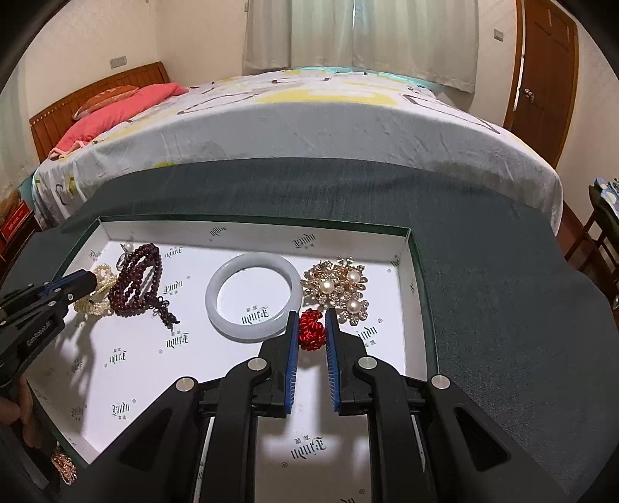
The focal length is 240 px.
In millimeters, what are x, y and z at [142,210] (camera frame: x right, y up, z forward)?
(-244, 71, 272)

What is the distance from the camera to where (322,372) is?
12.8 cm

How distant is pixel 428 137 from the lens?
0.984 feet

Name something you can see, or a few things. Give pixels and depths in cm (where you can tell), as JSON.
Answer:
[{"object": "white-lined green tray", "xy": [410, 271], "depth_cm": 14.9}, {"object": "gold pearl brooch", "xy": [337, 286], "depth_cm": 15.7}, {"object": "wooden door", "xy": [542, 77]}, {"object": "white jade bangle", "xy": [252, 296]}, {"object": "rose-gold chain", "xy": [64, 466]}, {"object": "red knot ornament", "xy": [310, 329], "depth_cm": 11.6}]

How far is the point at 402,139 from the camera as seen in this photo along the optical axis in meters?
0.31

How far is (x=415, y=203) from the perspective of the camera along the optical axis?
0.26 m

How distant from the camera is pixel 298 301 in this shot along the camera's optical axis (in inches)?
6.01

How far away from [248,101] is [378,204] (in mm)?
338

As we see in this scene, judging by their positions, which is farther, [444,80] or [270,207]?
[444,80]

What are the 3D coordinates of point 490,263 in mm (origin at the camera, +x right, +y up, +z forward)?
(178, -4, 189)

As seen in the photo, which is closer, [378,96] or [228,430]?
[228,430]

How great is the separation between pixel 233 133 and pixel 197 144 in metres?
0.09

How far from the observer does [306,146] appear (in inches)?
13.70

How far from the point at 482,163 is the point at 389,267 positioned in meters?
0.30

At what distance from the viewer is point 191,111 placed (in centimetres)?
44.3

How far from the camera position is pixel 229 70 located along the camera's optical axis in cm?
134.9

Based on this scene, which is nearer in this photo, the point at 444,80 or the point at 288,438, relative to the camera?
the point at 288,438

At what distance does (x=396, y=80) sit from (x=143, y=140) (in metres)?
1.36
